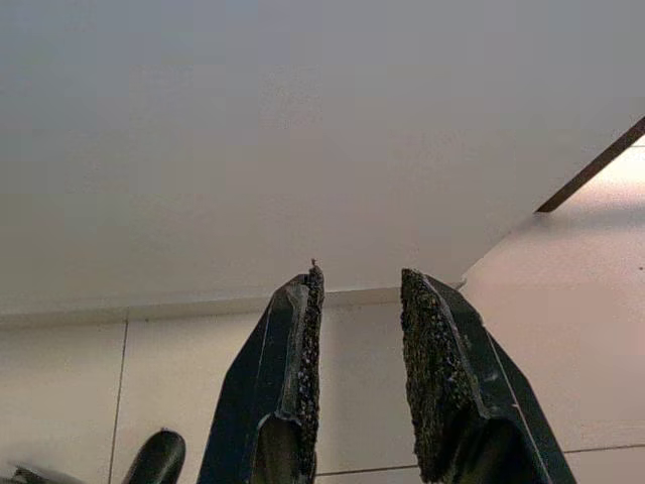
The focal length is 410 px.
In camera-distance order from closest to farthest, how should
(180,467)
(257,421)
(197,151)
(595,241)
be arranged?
(257,421)
(197,151)
(180,467)
(595,241)

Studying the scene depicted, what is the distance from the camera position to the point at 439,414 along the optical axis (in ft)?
0.24

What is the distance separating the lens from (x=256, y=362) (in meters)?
0.07

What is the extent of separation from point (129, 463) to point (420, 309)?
72.6cm

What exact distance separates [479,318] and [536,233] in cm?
88.8

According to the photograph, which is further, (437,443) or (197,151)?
(197,151)

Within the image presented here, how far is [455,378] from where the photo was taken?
0.07 m

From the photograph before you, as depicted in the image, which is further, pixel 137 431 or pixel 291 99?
pixel 137 431

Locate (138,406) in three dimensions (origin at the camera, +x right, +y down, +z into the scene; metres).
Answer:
(-0.310, 0.285, 0.685)

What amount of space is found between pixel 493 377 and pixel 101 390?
2.587ft

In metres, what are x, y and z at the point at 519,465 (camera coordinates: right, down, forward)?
(0.030, 0.035, 0.063)

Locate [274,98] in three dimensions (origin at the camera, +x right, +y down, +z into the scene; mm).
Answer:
(-34, -99, 290)

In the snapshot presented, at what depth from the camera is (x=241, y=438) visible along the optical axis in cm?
6.3

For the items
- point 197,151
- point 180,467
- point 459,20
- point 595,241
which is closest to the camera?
point 459,20

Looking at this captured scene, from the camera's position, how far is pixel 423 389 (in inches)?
3.38

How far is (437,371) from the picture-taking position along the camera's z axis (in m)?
0.08

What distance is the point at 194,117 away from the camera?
0.995ft

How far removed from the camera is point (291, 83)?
0.28 m

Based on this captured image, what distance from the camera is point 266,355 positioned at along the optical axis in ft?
0.25

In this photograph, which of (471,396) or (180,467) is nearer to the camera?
(471,396)

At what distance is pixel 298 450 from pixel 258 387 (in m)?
0.01

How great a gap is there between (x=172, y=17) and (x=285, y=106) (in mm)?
96

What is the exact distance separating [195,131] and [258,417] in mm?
291
